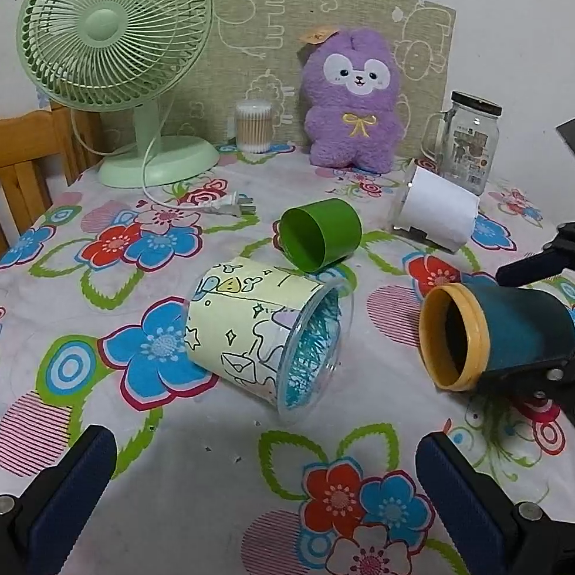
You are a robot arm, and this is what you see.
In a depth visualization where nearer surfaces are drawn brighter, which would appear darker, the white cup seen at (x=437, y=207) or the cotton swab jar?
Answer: The cotton swab jar.
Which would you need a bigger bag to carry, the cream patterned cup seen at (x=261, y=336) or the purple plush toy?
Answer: The purple plush toy.
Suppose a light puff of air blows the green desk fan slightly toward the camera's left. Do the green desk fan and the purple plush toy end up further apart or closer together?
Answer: Further apart.
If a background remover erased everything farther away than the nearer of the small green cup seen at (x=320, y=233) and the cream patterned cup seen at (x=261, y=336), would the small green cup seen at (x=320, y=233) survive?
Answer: No.
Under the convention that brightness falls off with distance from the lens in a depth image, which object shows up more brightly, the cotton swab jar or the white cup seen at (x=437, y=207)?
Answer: The white cup.
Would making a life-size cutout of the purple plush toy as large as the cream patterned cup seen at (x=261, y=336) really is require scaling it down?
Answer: Yes.
